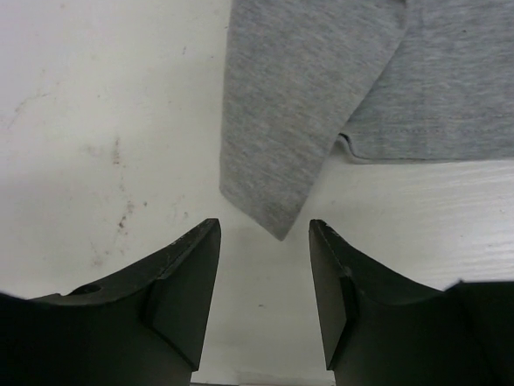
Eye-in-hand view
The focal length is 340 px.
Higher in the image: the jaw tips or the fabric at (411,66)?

The fabric at (411,66).

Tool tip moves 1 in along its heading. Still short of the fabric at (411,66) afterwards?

Yes.

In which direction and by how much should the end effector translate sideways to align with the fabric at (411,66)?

72 mm right.

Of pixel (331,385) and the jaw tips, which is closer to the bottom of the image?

Pixel (331,385).

